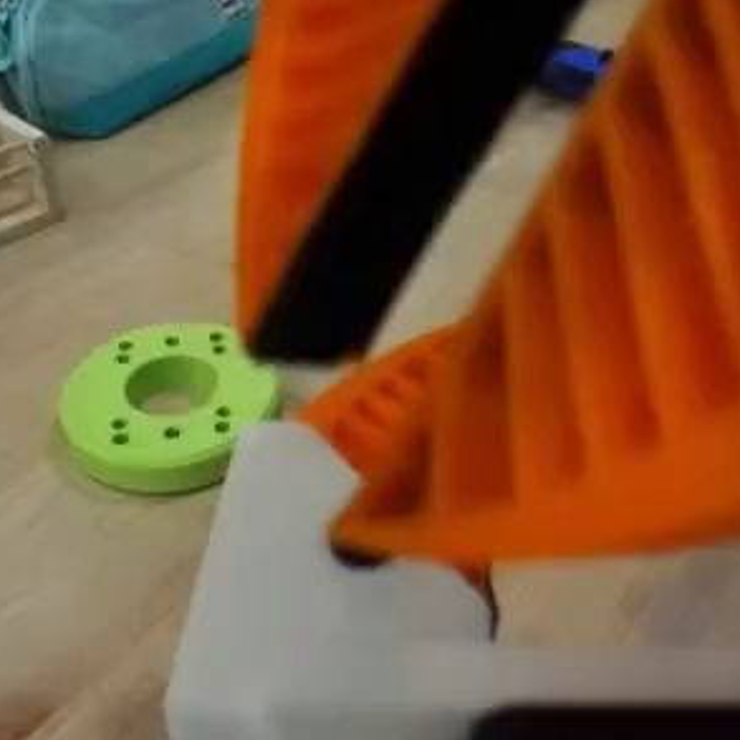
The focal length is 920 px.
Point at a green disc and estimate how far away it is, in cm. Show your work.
Pixel: (160, 400)
Edge pixels: (59, 407), (276, 407)
Size in pixels = 276 - 59 = 217 px
Actual size ≈ 8.6 cm
Distance from the camera = focal length · actual size / size in pixels = 920 · 8.6 / 217 = 36.5 cm
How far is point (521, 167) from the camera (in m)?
0.596
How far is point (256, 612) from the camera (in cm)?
11.1
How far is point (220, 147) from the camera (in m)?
0.588
